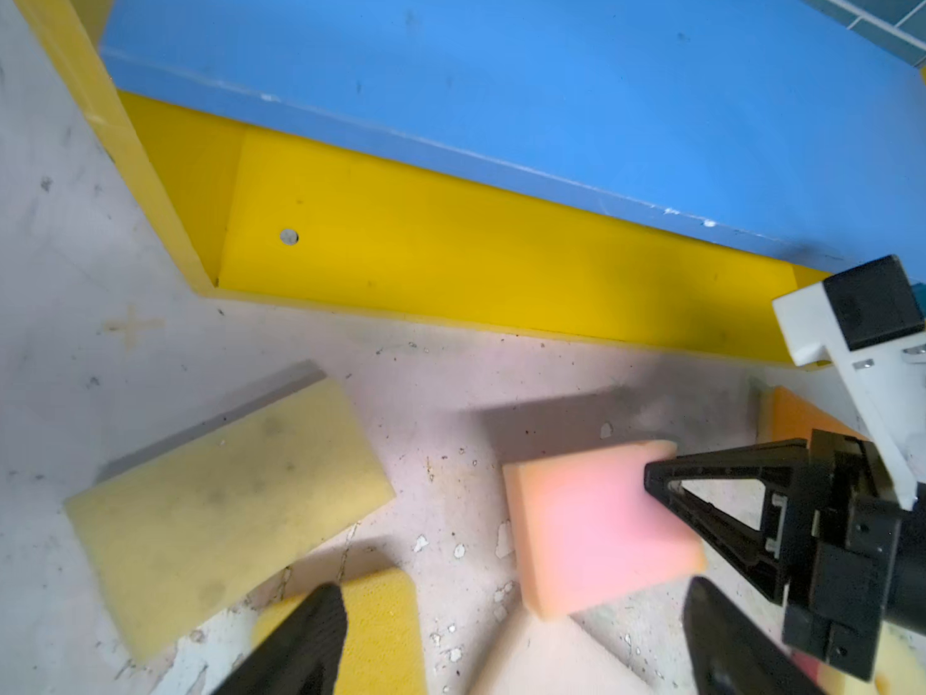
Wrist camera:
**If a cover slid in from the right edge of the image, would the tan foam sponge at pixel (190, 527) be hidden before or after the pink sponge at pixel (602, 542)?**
after

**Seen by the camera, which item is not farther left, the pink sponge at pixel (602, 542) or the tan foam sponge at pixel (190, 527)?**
the pink sponge

